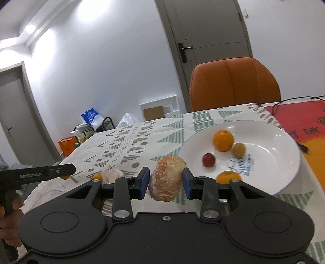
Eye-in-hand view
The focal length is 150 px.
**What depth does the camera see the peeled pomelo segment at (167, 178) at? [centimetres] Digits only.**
12.2

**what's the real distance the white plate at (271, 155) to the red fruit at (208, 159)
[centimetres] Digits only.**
11.5

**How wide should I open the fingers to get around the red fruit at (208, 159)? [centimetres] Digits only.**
2.4

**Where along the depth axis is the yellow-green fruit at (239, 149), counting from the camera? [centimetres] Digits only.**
24.4

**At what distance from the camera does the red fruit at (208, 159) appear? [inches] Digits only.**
9.7

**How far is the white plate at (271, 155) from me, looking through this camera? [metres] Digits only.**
0.217

